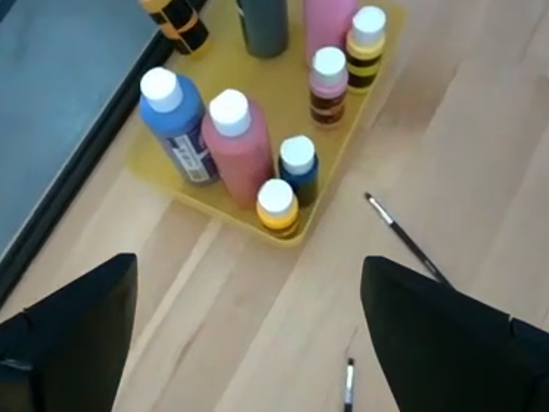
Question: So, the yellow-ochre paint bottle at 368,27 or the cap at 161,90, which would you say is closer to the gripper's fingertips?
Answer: cap

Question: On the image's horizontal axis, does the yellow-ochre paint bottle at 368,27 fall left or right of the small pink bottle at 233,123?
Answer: right

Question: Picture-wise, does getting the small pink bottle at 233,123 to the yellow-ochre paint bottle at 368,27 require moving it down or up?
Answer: up

